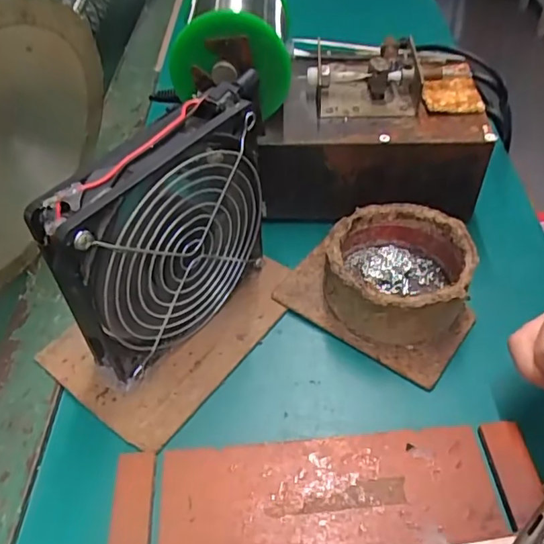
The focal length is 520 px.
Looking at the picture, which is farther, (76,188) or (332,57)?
(332,57)

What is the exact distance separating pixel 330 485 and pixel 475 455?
0.235ft

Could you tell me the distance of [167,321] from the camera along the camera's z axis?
0.932 feet

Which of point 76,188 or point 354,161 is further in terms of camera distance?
point 354,161

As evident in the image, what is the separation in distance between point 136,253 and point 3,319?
0.493 ft

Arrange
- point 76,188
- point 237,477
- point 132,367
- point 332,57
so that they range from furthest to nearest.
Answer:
point 332,57, point 132,367, point 237,477, point 76,188

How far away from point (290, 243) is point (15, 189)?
7.48 inches

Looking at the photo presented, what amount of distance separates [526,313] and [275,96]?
202 mm

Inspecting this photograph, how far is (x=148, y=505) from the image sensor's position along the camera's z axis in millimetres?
249

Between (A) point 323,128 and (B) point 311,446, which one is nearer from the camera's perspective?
(B) point 311,446

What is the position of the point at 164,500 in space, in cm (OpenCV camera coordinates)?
(-5.1, 10.8, 24.7)

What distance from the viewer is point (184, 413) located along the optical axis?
0.282 m

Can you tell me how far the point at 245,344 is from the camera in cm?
31.1

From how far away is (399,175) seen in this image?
34.3 cm

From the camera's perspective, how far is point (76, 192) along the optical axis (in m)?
0.219

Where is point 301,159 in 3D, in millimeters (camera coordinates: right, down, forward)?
(19, -72, 334)

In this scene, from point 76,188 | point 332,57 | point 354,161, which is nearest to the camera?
point 76,188

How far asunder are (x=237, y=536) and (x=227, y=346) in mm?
106

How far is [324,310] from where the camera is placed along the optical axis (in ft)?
1.048

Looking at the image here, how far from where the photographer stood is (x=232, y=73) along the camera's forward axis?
0.296m

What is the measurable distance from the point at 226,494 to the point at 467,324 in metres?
0.170

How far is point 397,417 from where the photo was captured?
10.88 inches

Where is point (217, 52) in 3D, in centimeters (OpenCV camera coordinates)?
(-3.0, -12.2, 29.1)
